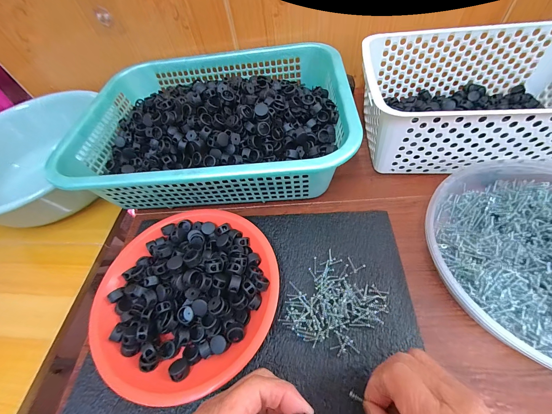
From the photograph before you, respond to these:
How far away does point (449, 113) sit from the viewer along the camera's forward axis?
0.270 m

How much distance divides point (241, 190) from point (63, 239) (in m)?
0.334

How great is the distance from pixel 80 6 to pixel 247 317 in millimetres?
548

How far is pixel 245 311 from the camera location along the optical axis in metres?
0.255

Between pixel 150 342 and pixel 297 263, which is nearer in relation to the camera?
pixel 150 342

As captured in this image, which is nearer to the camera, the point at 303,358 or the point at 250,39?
the point at 303,358

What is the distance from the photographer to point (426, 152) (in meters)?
0.318

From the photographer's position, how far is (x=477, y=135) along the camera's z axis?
0.942 feet

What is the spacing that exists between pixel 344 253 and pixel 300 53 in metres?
0.348

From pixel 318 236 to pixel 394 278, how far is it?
96 mm

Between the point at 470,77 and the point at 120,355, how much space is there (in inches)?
24.14

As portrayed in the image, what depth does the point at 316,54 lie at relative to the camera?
0.417m

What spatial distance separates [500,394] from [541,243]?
6.20 inches

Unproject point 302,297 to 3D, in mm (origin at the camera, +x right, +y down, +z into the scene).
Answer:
(28, 97, 268)

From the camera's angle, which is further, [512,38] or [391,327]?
[512,38]

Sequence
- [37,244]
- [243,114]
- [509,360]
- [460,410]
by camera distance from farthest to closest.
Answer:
[37,244] > [243,114] > [509,360] > [460,410]

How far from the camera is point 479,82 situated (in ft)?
1.358

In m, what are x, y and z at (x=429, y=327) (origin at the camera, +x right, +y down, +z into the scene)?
(0.155, 0.122, 0.254)

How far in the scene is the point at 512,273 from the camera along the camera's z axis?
0.815ft

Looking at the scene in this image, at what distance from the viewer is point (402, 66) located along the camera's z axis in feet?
1.352

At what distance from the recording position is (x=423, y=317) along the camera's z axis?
25.9 centimetres

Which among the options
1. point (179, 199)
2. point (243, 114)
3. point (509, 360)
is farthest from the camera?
point (179, 199)

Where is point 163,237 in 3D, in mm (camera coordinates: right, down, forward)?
(-140, 38, 312)
